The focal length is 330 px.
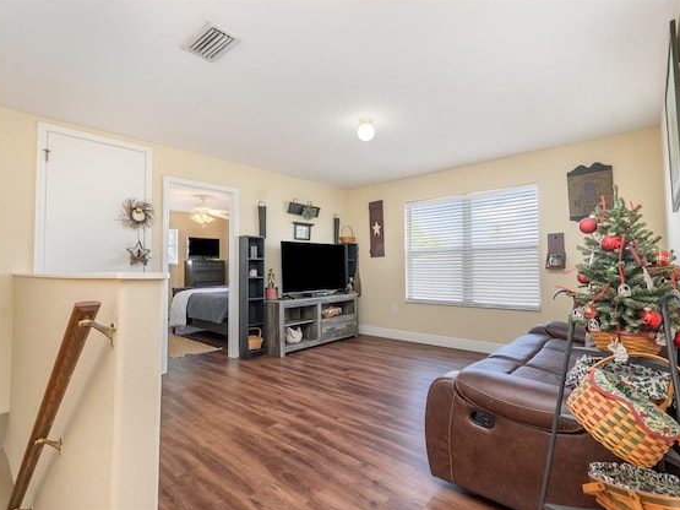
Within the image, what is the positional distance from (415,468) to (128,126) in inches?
150

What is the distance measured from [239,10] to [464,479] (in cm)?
264

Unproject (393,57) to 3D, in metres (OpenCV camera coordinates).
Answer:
(0.35, -1.28, 2.12)

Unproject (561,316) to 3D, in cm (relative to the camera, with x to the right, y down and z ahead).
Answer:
(257, 71, 370)

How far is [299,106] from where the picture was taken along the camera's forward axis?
9.29 ft

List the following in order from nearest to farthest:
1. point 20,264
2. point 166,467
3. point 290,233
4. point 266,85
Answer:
1. point 166,467
2. point 266,85
3. point 20,264
4. point 290,233

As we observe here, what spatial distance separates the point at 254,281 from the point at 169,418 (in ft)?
7.03

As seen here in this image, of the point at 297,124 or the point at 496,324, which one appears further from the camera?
the point at 496,324

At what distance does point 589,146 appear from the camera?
351cm

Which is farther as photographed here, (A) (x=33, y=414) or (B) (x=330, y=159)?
(B) (x=330, y=159)

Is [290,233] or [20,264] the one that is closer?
[20,264]

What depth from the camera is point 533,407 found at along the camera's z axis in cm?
135

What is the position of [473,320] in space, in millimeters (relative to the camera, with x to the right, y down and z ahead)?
(1796, 875, 4351)

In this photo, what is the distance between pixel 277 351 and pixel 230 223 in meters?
1.78

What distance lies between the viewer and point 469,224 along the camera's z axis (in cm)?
447

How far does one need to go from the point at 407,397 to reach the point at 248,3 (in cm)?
296

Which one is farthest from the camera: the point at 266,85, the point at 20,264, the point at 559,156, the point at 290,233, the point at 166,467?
the point at 290,233

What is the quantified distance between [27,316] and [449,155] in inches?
166

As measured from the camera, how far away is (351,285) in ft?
18.3

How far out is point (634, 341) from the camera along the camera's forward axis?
1006mm

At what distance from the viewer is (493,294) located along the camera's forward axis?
4.24 metres

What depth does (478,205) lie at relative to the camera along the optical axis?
4395mm

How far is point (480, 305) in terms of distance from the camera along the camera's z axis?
430cm
